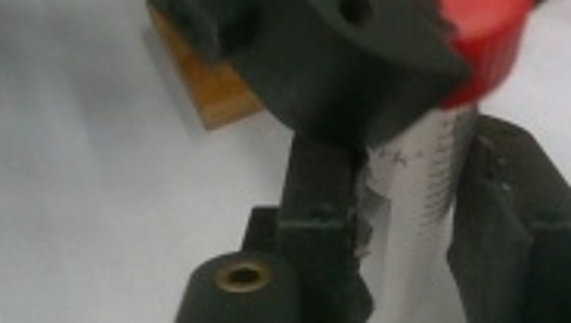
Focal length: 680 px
What distance separates pixel 57,246 from the camera? Use a full sentence.

The estimated depth of pixel 57,246 from the camera is 24.0 centimetres.

What distance separates the tube located at 417,184 from the camera? Use a full sentence.

The estimated depth of the tube located at 417,184 from the camera is 9.1 centimetres.

What distance separates pixel 324,234 from the camera? Use a full sentence.

The estimated depth of pixel 324,234 from the camera is 7.6 centimetres.

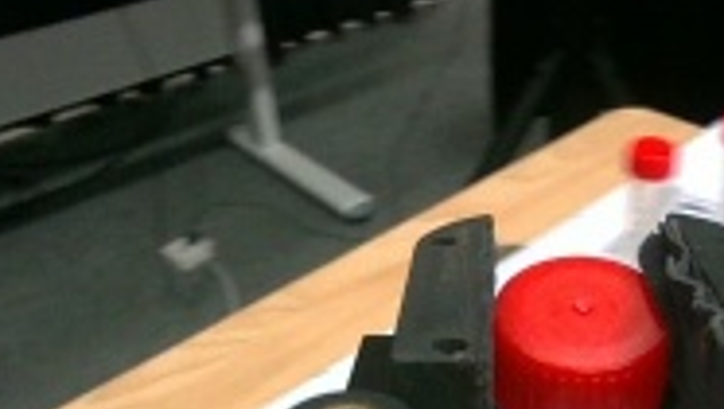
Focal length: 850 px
What distance separates pixel 539,220 from the camera? Use a full sentence.

The estimated depth of pixel 539,220 from the camera is 56.6 centimetres.

What distance separates pixel 574,235 from the camera? Use a full sentence.

The estimated depth of pixel 574,235 from the camera is 51.4 centimetres.

What distance separates pixel 710,290 from the camera? Use a full sentence.

The estimated depth of pixel 710,290 from the camera is 7.8 centimetres.

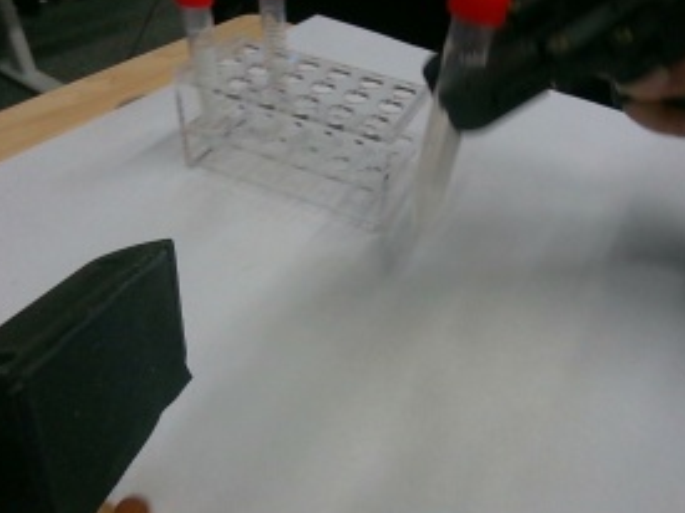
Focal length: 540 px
What distance separates pixel 379,68 from the camera? Use a full sentence.

The estimated depth of pixel 379,68 from the camera is 54.0 centimetres.

What distance separates the held tube located at 449,105 from the camera? Use a full sentence.

The estimated depth of the held tube located at 449,105 from the camera is 20.8 centimetres.

What distance separates pixel 135,68 from the camera? Use a full sentence.

The estimated depth of pixel 135,68 from the camera is 55.2 centimetres.

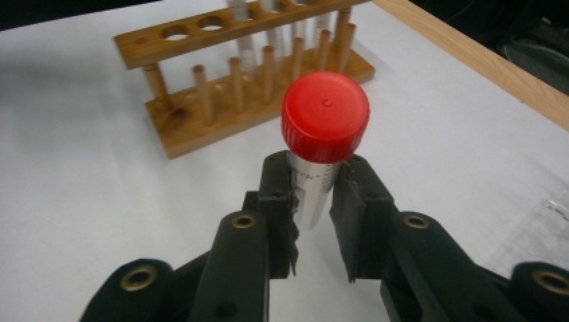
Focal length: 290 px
What distance separates the red cap located at 325,117 from the camera? Use a full sentence.

The estimated depth of the red cap located at 325,117 from the camera is 6.4 centimetres.

What distance separates pixel 226,78 from the camera? Use a full sentence.

The estimated depth of pixel 226,78 from the camera is 30.8 centimetres.

What distance separates pixel 120,67 from the camera? Use a full sentence.

The estimated depth of pixel 120,67 from the camera is 33.8 centimetres.

